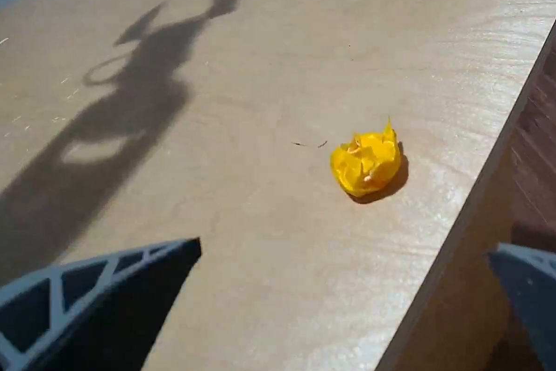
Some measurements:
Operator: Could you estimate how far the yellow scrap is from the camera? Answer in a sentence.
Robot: It's 235 millimeters away.
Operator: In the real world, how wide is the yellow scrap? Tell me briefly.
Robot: Around 39 millimeters across.
